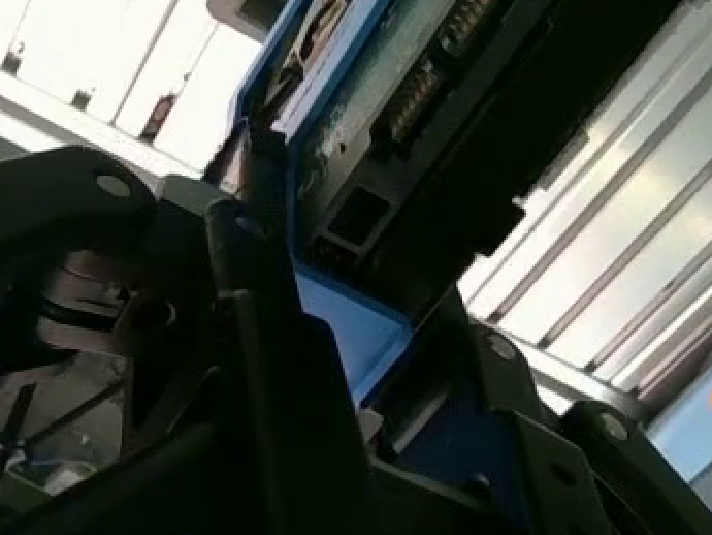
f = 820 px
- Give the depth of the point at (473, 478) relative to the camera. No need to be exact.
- 11 cm
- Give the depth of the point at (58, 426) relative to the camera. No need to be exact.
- 116 cm
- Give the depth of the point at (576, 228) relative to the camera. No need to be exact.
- 49 cm
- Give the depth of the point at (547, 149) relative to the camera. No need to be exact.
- 12 cm
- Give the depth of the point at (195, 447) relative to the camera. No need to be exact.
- 8 cm
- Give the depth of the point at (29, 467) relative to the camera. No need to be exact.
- 167 cm
